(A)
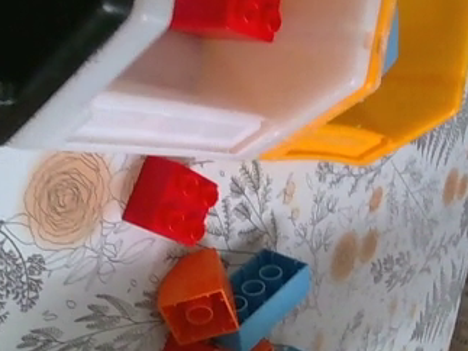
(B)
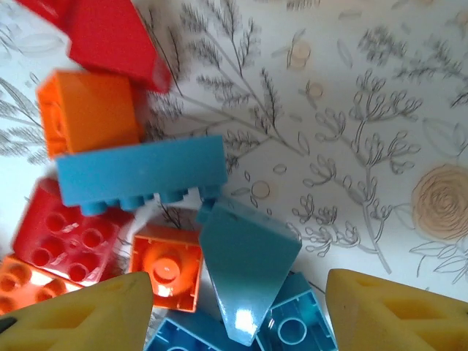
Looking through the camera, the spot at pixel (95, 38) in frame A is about 5 inches away.
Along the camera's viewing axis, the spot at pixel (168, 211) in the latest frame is 6 inches out.
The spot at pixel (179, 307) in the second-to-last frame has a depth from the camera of 11 inches.
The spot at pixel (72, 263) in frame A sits 9 inches from the camera.
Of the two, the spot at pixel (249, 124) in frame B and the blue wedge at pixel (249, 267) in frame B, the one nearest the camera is the blue wedge at pixel (249, 267) in frame B.
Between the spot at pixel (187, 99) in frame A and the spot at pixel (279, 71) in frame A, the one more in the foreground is the spot at pixel (187, 99) in frame A.
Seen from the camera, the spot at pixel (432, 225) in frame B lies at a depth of 6 inches.
